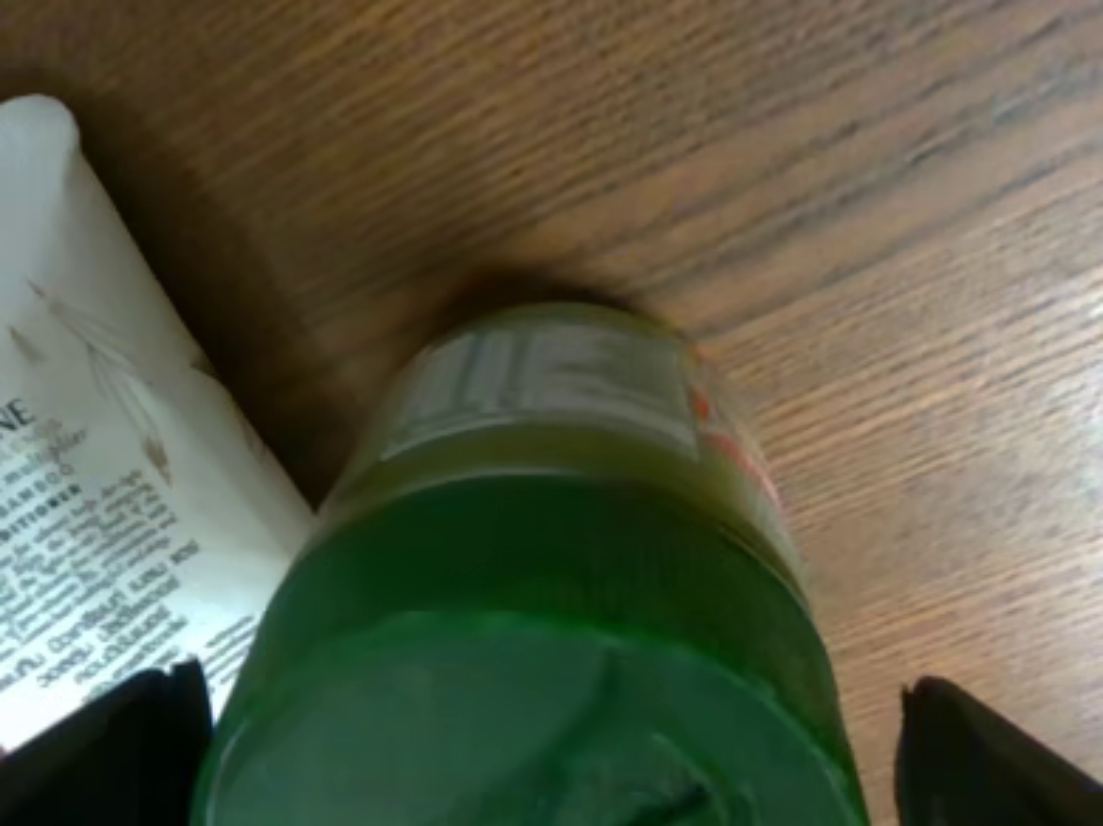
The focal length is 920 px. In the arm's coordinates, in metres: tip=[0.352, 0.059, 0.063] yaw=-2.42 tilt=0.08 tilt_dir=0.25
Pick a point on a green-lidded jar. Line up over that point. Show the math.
Green-lidded jar: at (527, 725)
Where the gripper would land: (527, 729)
Gap right in the image ≈ 0.001 m
Gap up in the image ≈ 0.011 m
Image right, in the arm's axes = (cos(yaw), sin(yaw)) = (cos(-2.42), sin(-2.42)) = (-0.751, -0.661)
Image up, in the arm's axes = (-sin(yaw), cos(yaw)) = (0.661, -0.751)
Move = gap right × image right + gap up × image up = 0.001 × (-0.751, -0.661) + 0.011 × (0.661, -0.751) = (0.007, -0.009) m
Target = tip + move = (0.352, 0.059) + (0.007, -0.009) = (0.359, 0.050) m
Distance to move = √(0.007² + (-0.009)²) = 0.011 m
Lined up to begin with (within 0.02 m)? 0.011 < 0.02, so yes
